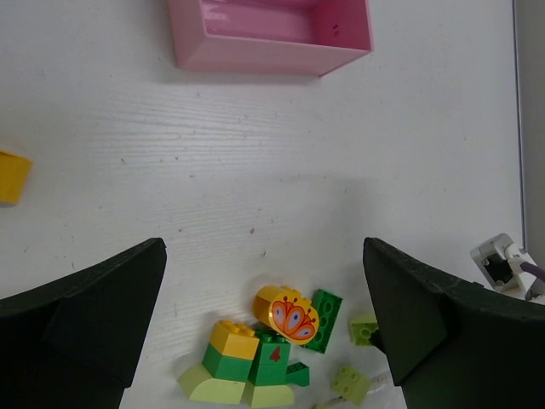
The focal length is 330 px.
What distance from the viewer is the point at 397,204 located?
17.24 inches

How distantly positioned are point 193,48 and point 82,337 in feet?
0.74

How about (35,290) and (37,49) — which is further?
(37,49)

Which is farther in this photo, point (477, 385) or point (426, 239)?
point (426, 239)

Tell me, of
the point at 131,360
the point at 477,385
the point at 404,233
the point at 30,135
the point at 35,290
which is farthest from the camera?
the point at 404,233

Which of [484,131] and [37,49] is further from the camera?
[484,131]

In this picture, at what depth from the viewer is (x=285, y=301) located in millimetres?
311

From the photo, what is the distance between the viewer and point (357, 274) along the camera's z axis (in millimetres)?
401

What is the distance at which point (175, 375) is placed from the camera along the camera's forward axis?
0.29m

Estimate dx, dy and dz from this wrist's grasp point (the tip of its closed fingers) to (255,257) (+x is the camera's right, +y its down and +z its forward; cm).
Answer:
(-1.3, 3.2, 18.0)

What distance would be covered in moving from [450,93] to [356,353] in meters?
0.40

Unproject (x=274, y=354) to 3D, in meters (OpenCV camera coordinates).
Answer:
(0.000, 0.133, 0.305)

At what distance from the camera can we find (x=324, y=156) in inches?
14.77

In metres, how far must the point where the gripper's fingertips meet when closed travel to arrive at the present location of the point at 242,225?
0.17

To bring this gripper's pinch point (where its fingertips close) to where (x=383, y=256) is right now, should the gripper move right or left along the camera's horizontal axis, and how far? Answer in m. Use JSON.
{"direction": "right", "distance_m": 0.046}

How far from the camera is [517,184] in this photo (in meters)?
0.61

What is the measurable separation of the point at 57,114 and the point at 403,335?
10.59 inches

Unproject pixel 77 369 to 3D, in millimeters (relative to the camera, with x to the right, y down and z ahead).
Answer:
(-52, 42, 86)

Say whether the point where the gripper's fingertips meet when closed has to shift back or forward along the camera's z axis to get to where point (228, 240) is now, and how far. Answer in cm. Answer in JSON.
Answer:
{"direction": "forward", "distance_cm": 16.6}

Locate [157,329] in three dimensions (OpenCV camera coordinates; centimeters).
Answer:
(-9.9, 10.2, 28.2)

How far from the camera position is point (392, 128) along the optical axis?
0.43 m

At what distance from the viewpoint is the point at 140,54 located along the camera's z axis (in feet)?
0.90

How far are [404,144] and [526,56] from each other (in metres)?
0.44

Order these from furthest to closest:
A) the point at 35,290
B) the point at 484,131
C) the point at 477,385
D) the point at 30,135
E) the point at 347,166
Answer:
the point at 484,131, the point at 347,166, the point at 30,135, the point at 35,290, the point at 477,385

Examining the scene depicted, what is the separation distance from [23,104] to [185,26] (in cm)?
13.0

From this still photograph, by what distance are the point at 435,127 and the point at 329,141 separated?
206 millimetres

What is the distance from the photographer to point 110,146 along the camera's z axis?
263 millimetres
